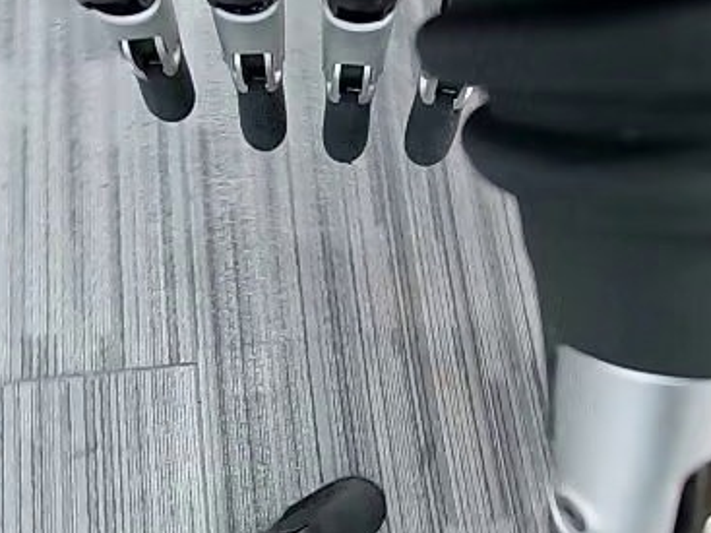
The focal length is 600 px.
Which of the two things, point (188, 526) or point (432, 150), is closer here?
point (432, 150)

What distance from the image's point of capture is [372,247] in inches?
26.61

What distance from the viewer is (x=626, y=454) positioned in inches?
3.24

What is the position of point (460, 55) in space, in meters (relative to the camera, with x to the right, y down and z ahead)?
(0.011, -0.022, 0.067)

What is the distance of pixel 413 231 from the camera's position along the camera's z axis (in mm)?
692

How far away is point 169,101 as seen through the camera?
0.562 feet

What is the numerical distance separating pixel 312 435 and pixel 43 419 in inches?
10.29

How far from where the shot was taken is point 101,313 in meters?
0.590

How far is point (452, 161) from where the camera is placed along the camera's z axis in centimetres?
72.9

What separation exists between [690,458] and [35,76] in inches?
28.73

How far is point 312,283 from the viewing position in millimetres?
648

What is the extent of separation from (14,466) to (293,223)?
0.366 m

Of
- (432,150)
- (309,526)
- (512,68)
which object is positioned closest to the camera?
(512,68)

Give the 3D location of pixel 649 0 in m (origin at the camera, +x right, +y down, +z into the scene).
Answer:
(0.023, -0.021, 0.052)

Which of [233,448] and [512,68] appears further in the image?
[233,448]

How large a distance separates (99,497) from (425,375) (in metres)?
0.346

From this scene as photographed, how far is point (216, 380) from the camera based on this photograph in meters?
0.596

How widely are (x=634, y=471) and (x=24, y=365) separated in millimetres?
600

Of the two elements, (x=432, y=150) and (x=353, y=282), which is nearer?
(x=432, y=150)

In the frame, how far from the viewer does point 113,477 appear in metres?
0.549

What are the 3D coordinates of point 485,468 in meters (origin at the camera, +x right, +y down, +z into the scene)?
(0.133, 0.209, 0.631)

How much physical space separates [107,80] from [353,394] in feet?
1.440

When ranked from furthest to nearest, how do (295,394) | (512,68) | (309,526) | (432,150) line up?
(295,394), (309,526), (432,150), (512,68)
